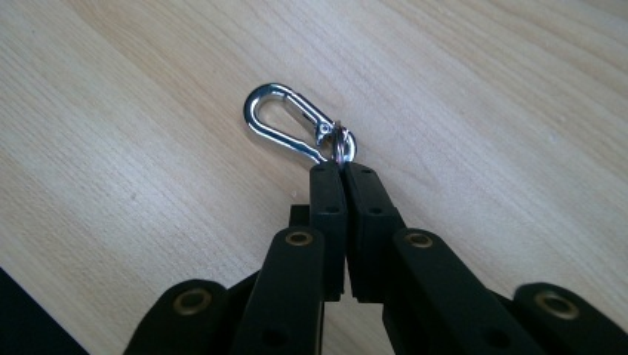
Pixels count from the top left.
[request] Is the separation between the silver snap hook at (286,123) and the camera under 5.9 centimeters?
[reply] no
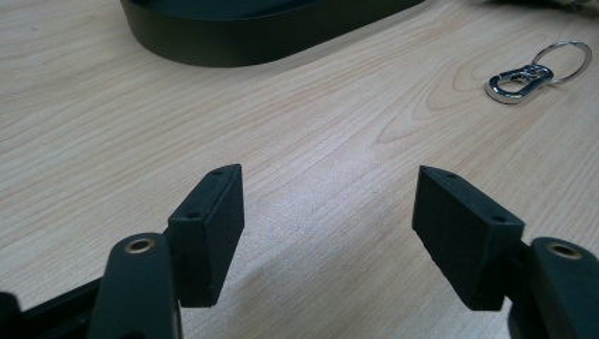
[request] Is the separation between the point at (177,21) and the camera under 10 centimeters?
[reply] no
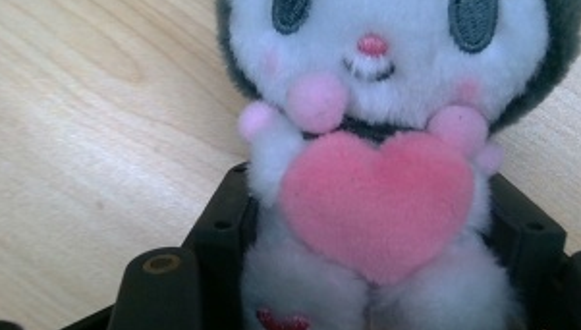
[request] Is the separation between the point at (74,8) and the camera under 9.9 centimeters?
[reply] no
